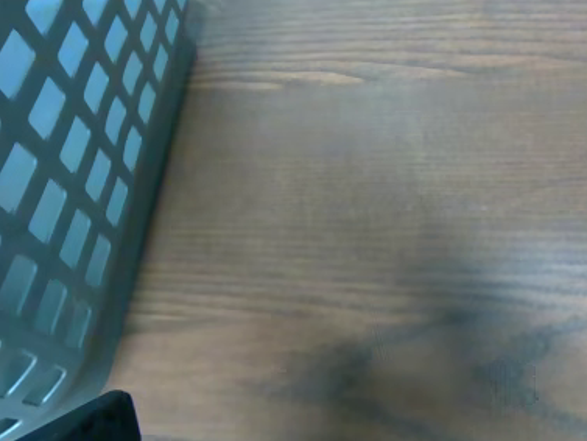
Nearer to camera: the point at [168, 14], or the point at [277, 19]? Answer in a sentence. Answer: In this photo, of the point at [168, 14] and the point at [277, 19], the one closer to the camera is the point at [168, 14].
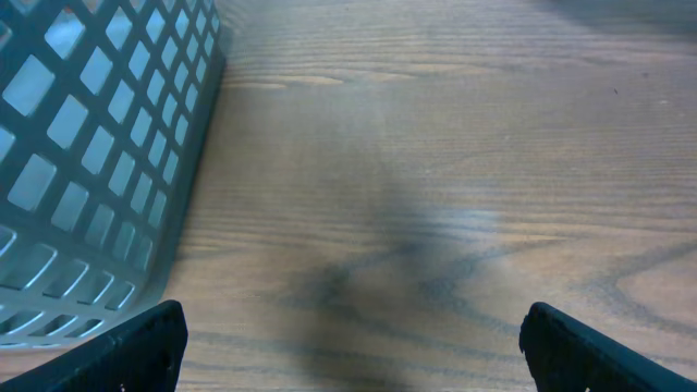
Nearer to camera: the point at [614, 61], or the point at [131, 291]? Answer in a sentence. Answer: In this photo, of the point at [614, 61] and the point at [131, 291], the one closer to the camera is the point at [131, 291].
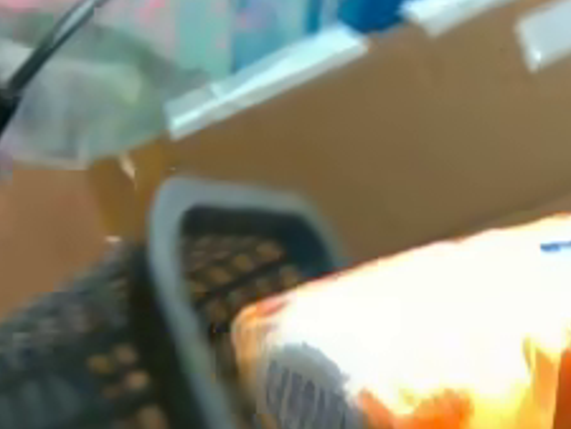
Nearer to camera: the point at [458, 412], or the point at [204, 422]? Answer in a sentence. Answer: In this photo, of the point at [458, 412] and the point at [204, 422], the one closer to the camera is the point at [458, 412].
